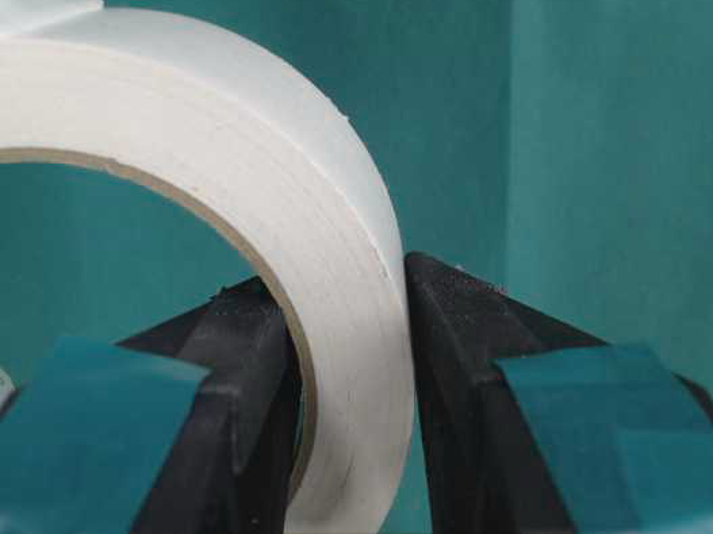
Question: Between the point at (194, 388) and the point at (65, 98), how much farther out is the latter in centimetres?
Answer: 2.1

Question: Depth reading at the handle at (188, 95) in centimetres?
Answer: not visible

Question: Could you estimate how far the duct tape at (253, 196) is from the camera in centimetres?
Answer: 11.8

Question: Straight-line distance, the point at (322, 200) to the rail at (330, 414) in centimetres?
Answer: rail not found

